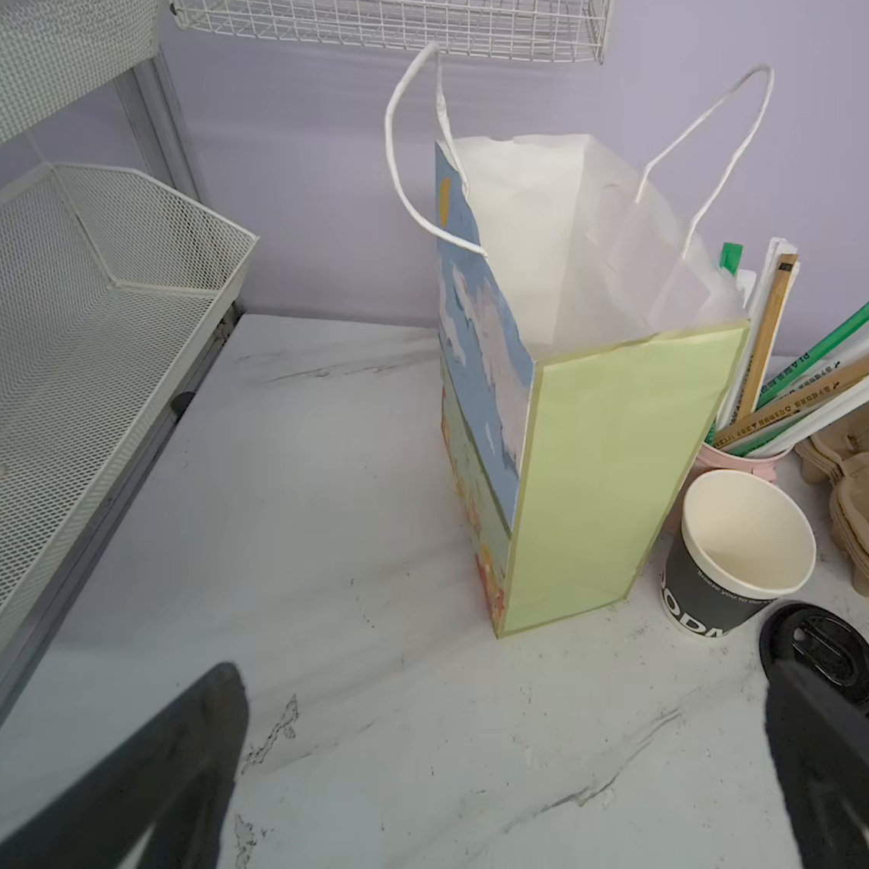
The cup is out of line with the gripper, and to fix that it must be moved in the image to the left.
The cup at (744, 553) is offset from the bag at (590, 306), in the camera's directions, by 114 mm to the right, 176 mm down and 13 mm back.
